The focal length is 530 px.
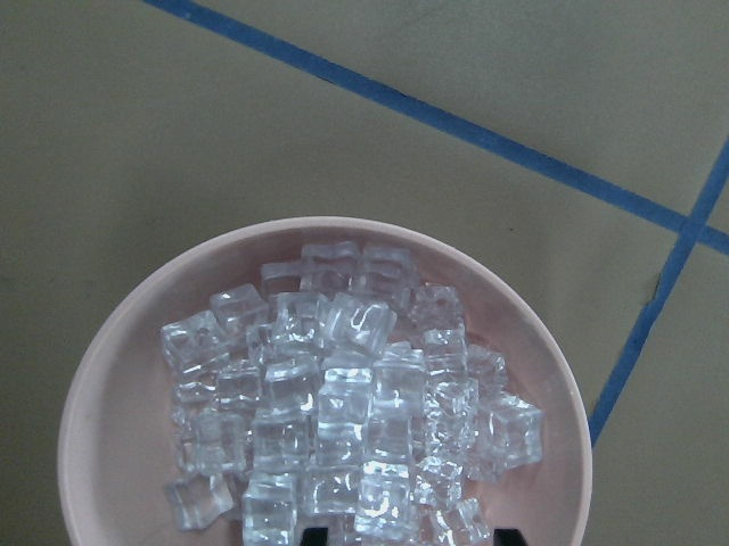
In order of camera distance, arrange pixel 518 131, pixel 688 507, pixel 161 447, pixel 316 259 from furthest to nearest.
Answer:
pixel 688 507 > pixel 518 131 > pixel 161 447 > pixel 316 259

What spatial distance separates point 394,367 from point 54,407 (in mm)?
203

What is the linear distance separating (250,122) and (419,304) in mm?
134

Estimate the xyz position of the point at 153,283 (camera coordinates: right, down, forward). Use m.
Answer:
(-0.077, 0.005, 0.190)

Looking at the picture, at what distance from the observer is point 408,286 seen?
23.4 centimetres

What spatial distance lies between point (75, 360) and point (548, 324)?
0.26 metres

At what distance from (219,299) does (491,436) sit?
0.14 meters

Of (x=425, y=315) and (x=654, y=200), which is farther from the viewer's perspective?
(x=654, y=200)

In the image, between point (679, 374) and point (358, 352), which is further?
point (679, 374)

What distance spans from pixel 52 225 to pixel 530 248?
26.0cm

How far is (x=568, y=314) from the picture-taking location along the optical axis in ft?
0.96

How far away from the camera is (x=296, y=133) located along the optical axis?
280 millimetres

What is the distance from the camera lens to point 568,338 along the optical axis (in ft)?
0.96

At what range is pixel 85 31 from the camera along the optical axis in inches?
10.79

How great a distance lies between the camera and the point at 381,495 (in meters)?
0.24

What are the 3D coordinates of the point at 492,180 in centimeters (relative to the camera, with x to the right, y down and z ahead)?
(6.8, -4.9, 28.2)

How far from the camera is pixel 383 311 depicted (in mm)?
228

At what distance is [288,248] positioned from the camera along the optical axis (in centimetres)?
22.2

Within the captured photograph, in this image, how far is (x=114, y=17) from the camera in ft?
0.90

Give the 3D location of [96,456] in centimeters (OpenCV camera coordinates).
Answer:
(-10.9, 7.5, 21.3)

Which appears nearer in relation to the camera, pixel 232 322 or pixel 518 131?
pixel 232 322

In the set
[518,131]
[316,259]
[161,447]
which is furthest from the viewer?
[518,131]

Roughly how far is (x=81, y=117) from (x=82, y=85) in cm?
1.7
